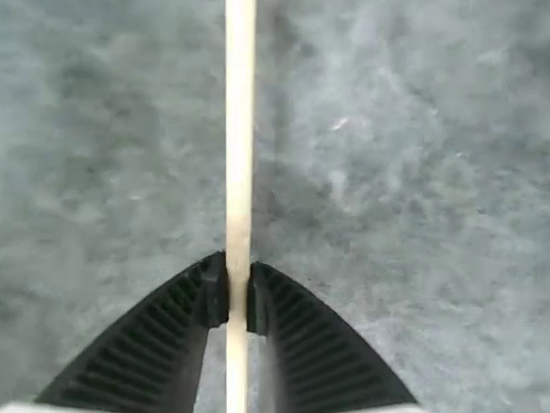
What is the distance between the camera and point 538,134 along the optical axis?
0.118 metres

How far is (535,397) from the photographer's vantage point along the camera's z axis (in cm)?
15.2

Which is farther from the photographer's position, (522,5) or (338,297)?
(338,297)

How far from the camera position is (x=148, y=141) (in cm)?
12.0

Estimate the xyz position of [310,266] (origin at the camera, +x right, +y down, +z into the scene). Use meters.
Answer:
(0.010, 0.017, 0.135)

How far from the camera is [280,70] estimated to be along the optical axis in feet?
0.368

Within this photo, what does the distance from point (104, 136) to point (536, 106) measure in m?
0.109

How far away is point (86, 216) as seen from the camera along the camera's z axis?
12.9 cm

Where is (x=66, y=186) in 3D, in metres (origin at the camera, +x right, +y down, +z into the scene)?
(-0.057, -0.005, 0.126)

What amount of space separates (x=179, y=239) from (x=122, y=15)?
0.197 ft

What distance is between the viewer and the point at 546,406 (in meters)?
0.153

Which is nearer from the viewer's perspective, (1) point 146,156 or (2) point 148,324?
(2) point 148,324

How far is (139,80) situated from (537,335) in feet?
0.447

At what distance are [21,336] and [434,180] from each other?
13.4 cm

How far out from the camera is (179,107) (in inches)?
4.58

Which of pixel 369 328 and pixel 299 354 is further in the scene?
pixel 369 328

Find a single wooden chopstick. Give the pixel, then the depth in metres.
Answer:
(241, 107), 0.109 metres

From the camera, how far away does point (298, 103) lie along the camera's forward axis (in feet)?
0.379
